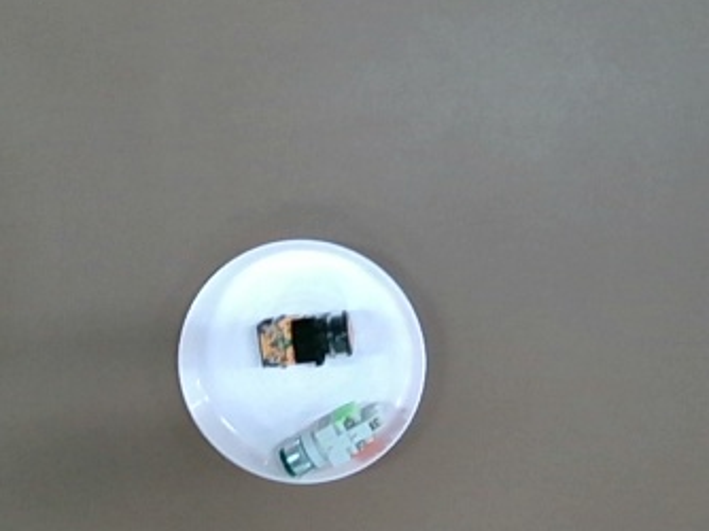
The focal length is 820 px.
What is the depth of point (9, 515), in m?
0.65
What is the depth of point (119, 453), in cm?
63.9
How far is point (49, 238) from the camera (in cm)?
62.1
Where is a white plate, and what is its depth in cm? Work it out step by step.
Location: (249, 408)
Endpoints: (179, 362), (425, 362)
Size in pixels = 425 - 179 = 246 px
True size ≈ 18.5 cm
Distance from the camera = focal length × true size / size in pixels = 820 × 18.5 / 246 = 61.7 cm
